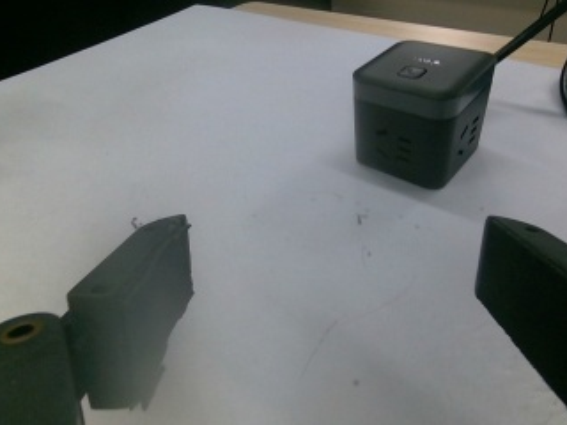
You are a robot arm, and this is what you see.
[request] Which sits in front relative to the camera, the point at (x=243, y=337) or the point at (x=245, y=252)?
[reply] the point at (x=243, y=337)
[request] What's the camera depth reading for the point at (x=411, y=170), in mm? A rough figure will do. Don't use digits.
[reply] two hundred eleven millimetres
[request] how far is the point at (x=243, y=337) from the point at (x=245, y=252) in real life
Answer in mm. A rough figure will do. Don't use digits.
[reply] forty-eight millimetres
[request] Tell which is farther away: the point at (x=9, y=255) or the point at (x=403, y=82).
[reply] the point at (x=9, y=255)
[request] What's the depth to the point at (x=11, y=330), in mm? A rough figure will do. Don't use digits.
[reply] sixty-three millimetres
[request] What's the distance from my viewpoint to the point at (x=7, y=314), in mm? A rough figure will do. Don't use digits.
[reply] one hundred ninety-six millimetres
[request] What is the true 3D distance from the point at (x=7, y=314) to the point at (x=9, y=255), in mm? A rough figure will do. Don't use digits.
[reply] forty-seven millimetres
